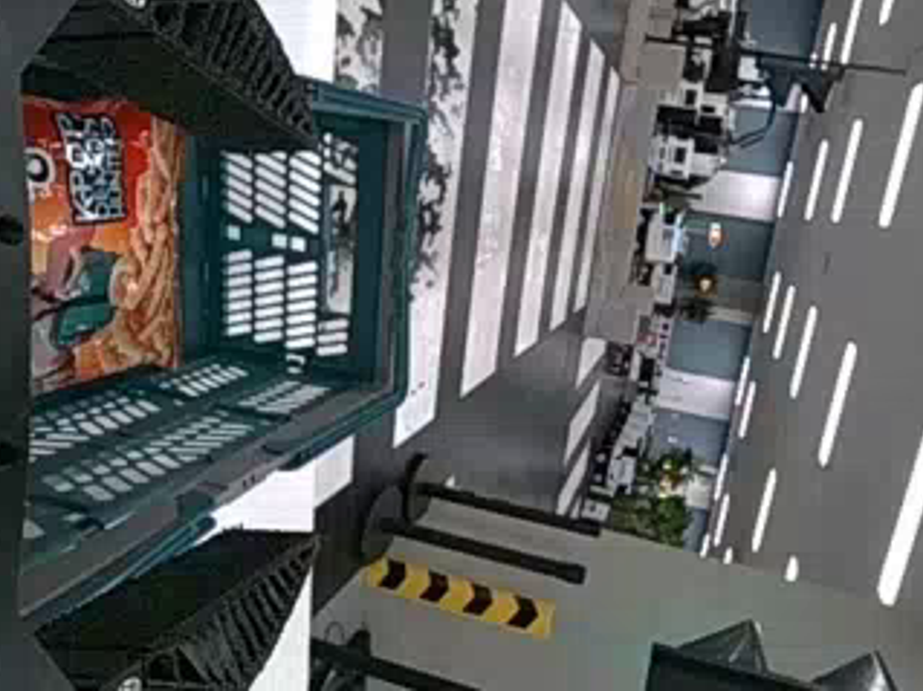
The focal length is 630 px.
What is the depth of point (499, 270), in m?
3.546
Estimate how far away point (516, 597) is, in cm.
250.2
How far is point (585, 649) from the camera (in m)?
2.452
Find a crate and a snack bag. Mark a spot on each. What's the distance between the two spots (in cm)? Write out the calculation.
Crate: pixel (157, 438), depth ≈ 33.6 cm
Snack bag: pixel (105, 151), depth ≈ 30.6 cm
Gap across the image ≈ 14.6 cm
Depth gap = 33.6 − 30.6 = 3.0 cm
Straight-line distance = √(gap across the image² + depth gap²) = √(14.6² + 3.0²) = 14.9 cm
